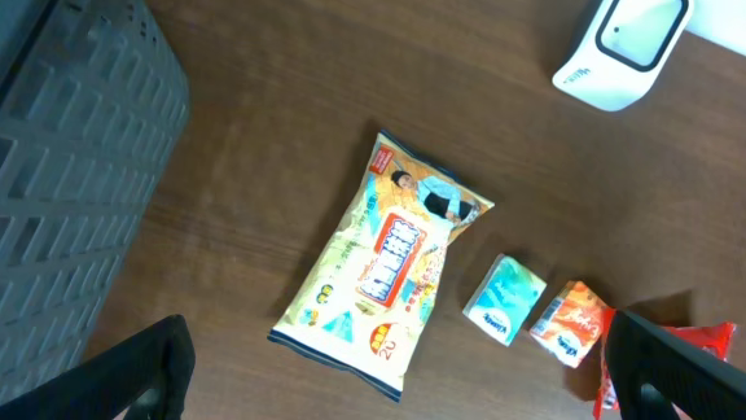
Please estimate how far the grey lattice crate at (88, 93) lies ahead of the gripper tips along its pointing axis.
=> 15.5 centimeters forward.
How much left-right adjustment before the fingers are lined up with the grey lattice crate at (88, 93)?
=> Estimate: 17.0 centimeters left.
